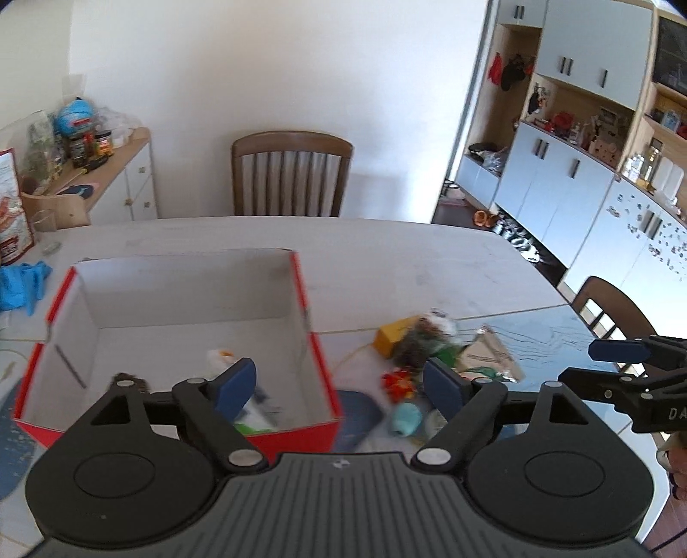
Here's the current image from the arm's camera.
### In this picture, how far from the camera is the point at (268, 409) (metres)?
0.314

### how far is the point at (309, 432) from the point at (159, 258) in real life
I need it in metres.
0.255

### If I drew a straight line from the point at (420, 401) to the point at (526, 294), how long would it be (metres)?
0.368

